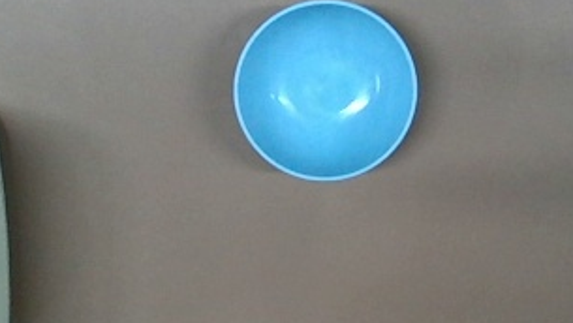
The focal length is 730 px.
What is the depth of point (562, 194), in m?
0.606
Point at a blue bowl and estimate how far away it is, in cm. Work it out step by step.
Location: (325, 74)
Endpoints: (233, 90), (416, 90)
Apparent size = 416 − 233 = 183 px
Real size ≈ 13.9 cm
Distance from the camera = focal length × real size ÷ apparent size = 730 × 13.9 ÷ 183 = 55.4 cm
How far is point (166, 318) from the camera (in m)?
0.646
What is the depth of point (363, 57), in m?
0.572
